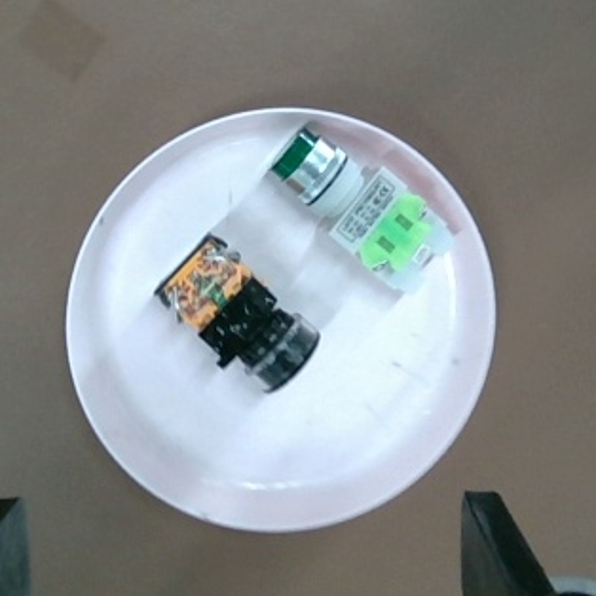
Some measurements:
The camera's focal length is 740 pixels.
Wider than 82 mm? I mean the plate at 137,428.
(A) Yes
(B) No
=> A
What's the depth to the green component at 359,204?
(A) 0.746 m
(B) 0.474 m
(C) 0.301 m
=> C
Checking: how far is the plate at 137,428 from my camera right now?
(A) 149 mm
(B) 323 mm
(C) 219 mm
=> B
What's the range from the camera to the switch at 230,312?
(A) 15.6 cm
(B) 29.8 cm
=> B
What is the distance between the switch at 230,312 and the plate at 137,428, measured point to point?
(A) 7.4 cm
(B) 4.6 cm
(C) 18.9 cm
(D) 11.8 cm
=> A
